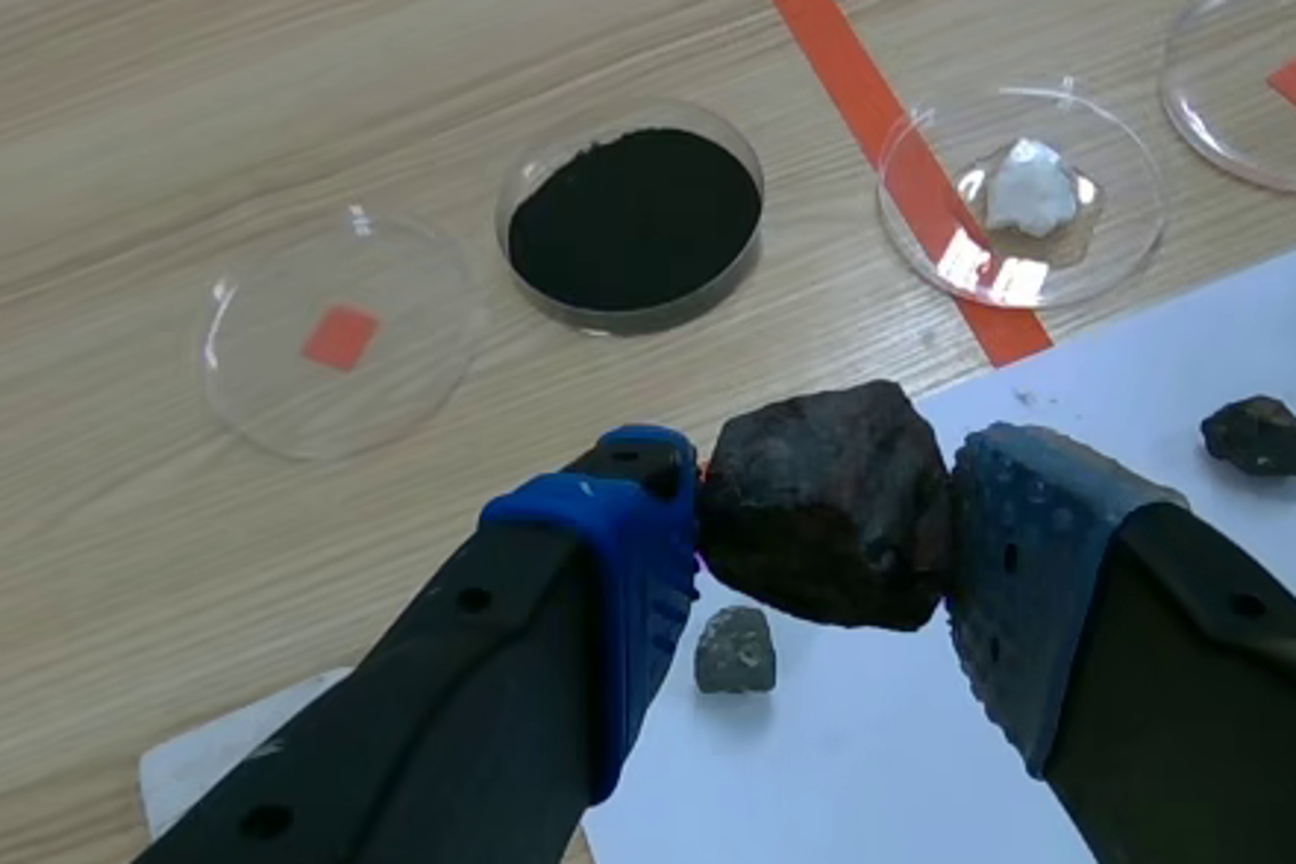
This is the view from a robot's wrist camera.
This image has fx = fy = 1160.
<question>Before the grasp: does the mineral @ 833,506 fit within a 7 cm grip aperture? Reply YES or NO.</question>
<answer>YES</answer>
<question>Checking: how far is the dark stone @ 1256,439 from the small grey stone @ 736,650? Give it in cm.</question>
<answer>Approximately 15 cm</answer>
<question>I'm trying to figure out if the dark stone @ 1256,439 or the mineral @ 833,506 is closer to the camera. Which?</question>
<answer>The mineral</answer>
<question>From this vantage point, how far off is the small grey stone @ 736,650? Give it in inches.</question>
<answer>Approximately 12 in</answer>
